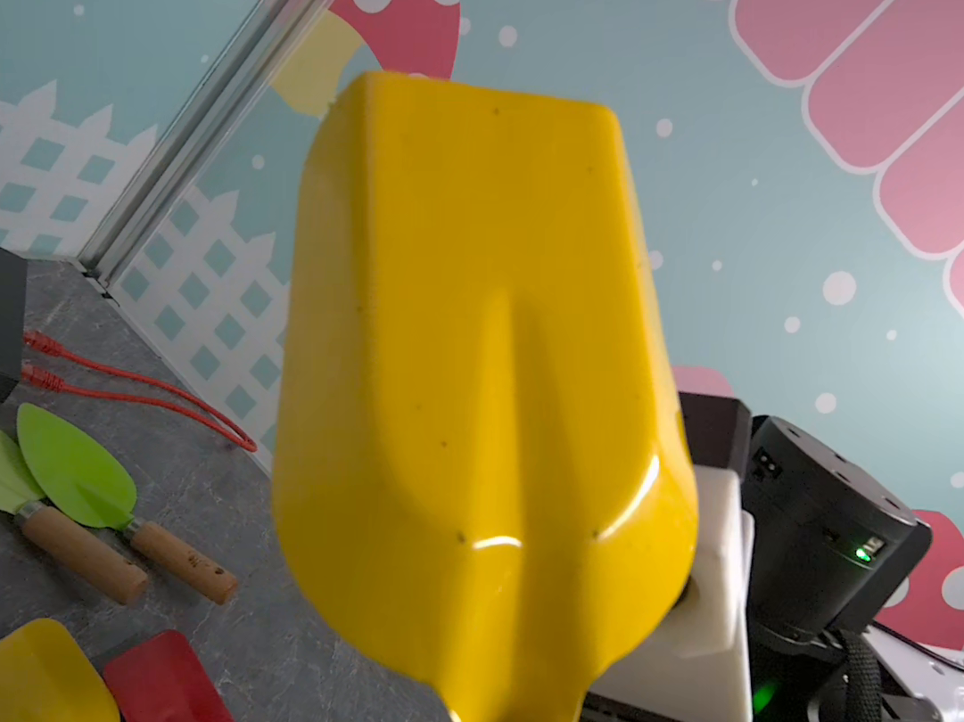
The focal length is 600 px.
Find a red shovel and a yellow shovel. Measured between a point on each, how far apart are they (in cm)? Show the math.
Red shovel: pixel (174, 710), depth ≈ 38.7 cm
Yellow shovel: pixel (483, 477), depth ≈ 6.9 cm
Gap in the image plane ≈ 26.9 cm
Depth gap = 38.7 - 6.9 = 31.8 cm
Distance = √(gap in the image plane² + depth gap²) = √(26.9² + 31.8²) = 41.7 cm
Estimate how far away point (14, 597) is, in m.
0.37
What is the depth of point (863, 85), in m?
0.57
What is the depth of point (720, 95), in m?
0.59
